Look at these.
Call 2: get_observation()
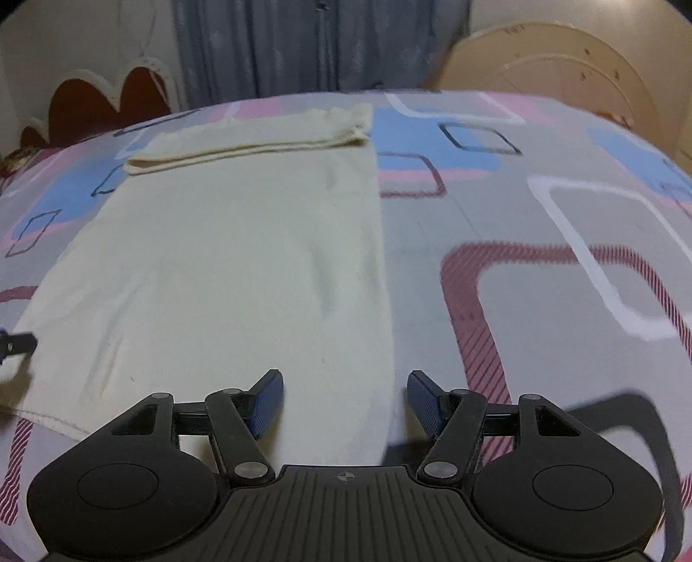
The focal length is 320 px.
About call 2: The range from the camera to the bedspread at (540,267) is 240 mm.
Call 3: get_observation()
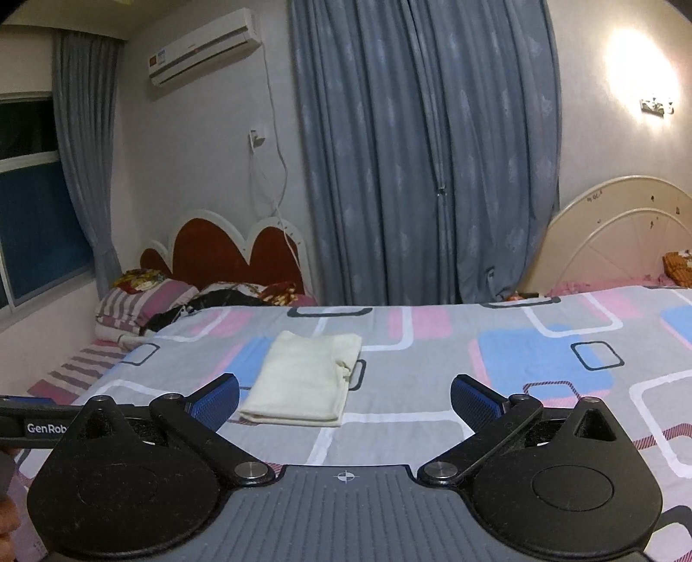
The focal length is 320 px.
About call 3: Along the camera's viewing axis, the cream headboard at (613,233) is 1363 mm out.
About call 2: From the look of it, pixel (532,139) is 438 mm from the camera.
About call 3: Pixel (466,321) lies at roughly 774 mm from the camera.
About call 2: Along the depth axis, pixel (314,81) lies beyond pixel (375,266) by 1031 mm.
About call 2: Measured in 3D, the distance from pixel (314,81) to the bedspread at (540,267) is 1476 mm.
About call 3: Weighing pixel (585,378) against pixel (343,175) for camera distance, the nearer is pixel (585,378).
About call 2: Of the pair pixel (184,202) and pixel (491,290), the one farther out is pixel (184,202).
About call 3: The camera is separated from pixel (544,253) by 1505 mm.
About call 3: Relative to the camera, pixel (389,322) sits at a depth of 823 mm.
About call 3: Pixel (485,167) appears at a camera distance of 1411 mm.
